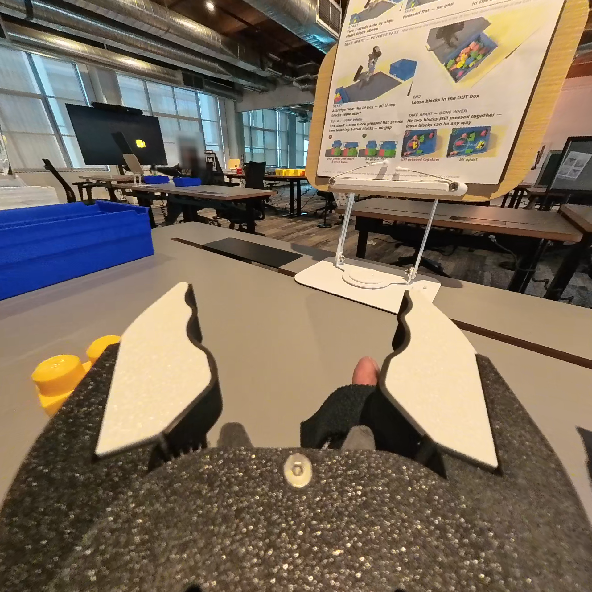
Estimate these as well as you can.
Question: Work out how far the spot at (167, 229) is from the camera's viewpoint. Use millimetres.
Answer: Around 775 millimetres.

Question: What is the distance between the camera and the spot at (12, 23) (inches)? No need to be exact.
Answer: It's 150 inches away.

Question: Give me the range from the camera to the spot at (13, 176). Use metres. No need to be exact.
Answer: That's 1.56 metres.

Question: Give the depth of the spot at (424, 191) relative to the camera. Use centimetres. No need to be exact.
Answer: Around 38 centimetres.

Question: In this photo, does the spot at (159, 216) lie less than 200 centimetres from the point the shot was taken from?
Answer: No.

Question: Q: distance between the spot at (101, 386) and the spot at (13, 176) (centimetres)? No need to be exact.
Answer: About 240 centimetres, straight-line.

